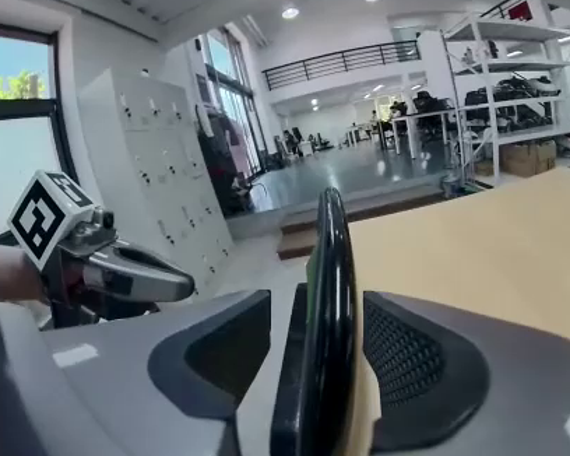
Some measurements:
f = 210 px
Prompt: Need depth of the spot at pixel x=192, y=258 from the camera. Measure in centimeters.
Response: about 167.1 cm

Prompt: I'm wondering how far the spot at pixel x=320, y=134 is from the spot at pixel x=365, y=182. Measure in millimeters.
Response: about 3109 mm

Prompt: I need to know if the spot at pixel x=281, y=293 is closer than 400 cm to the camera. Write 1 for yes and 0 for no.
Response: 1

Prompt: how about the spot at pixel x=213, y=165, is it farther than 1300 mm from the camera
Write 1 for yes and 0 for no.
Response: 1

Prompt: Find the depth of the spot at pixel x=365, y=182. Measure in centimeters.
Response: about 251.1 cm

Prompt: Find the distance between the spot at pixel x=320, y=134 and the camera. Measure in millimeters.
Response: about 5031 mm

